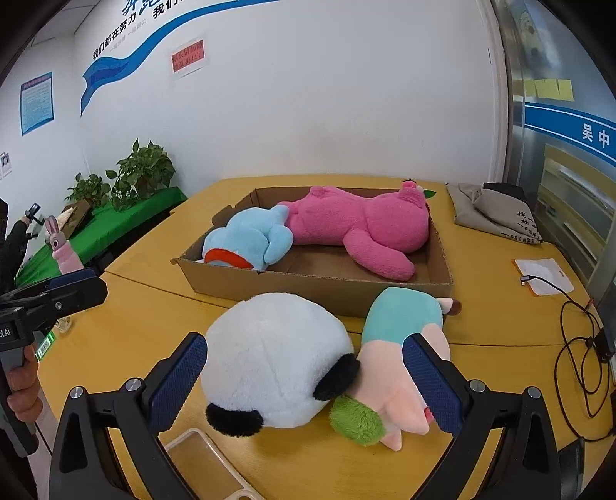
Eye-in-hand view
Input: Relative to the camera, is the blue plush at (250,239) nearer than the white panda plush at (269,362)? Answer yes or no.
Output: No.
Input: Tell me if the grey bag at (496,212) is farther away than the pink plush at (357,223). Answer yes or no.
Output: Yes.
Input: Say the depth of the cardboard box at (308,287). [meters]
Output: Roughly 0.328 meters.
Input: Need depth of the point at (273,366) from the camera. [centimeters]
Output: Roughly 18.8 centimeters.
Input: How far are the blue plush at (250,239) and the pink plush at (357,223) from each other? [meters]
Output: Roughly 0.197 meters.
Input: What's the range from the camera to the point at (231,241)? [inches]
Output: Roughly 14.9 inches.
